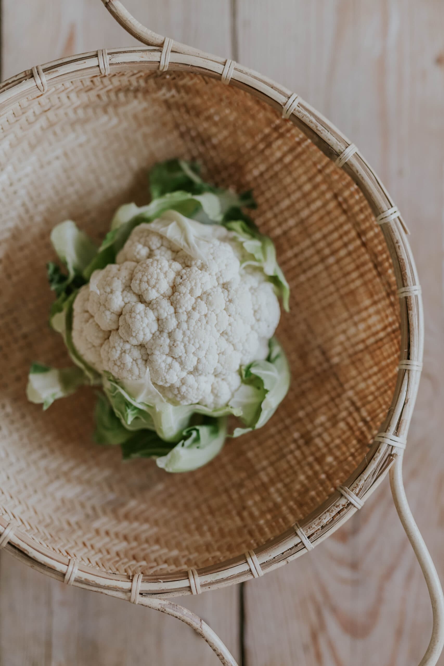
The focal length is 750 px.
The estimated width of the cauliflower at [170, 322] is 219mm.
The width across the white floret at [176, 316] works out to 140mm.
Looking through the camera, the white floret at [176, 316] is about 504mm away.
The cauliflower at [170, 322] has a depth from the camera of 502mm.
